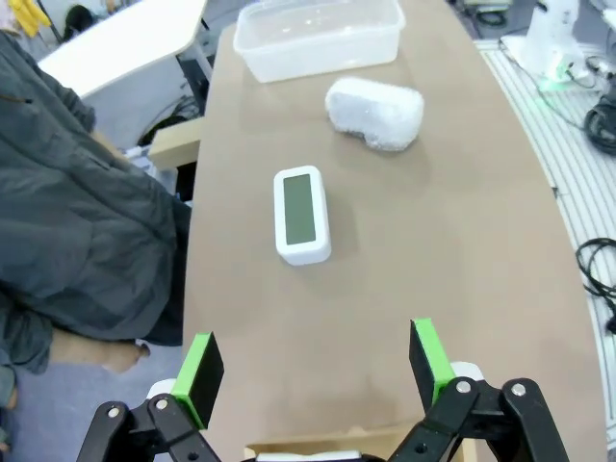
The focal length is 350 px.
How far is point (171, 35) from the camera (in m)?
0.885
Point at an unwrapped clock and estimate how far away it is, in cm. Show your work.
Pixel: (302, 214)
Edges: (275, 218), (326, 213)
Size in the image = √((326 - 275)² + (218 - 213)²) = 51 px
True size ≈ 7.1 cm
Distance = focal length × true size / size in the image = 350 × 7.1 / 51 = 48.7 cm
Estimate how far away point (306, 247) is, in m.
0.455
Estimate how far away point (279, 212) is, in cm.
48.5
